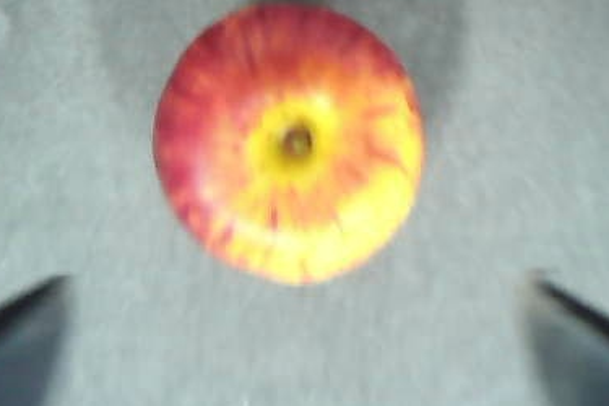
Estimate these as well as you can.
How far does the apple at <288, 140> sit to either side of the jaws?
left 0.4 centimetres
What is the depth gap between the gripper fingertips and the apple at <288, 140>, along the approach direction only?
5.7 centimetres
